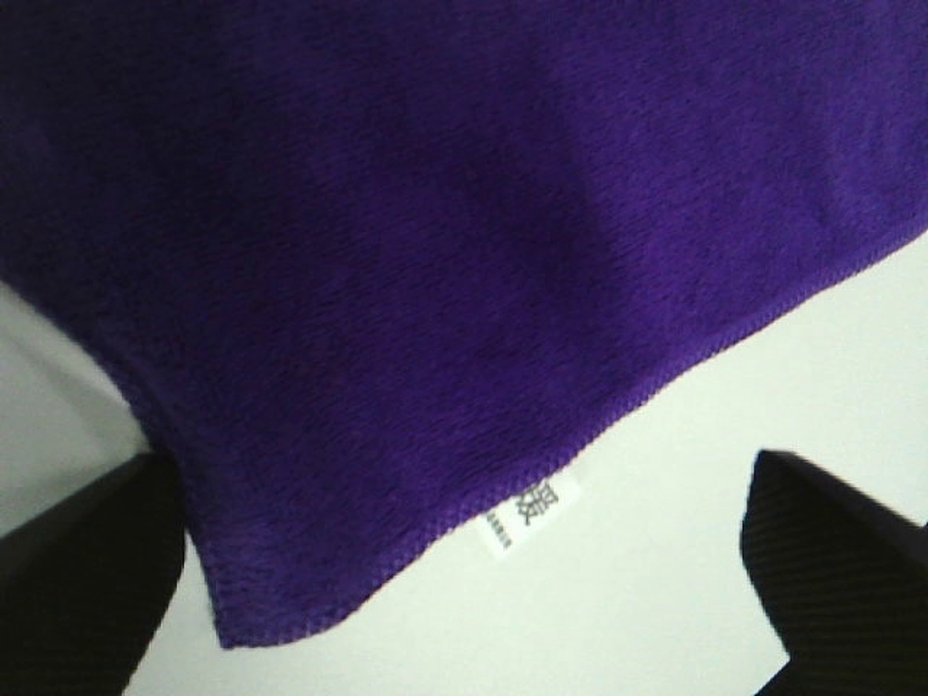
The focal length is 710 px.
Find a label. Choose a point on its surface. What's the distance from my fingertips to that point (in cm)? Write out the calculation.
Where the fingertips would meet: at (460, 504), depth ≈ 12.1 cm
Label: at (529, 511), depth ≈ 15.4 cm
Forward = object depth - fingertip depth = 15.4 - 12.1 = 3.3 cm
Right of the fingertips ≈ 1.5 cm
Down from the fingertips ≈ 1.0 cm
Distance = sqrt(forward^2 + right^2 + down^2) = sqrt(3.3^2 + 1.5^2 + 1.0^2) = 3.8 cm
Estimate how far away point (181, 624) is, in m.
0.124
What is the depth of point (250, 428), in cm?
11.5
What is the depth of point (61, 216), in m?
0.095
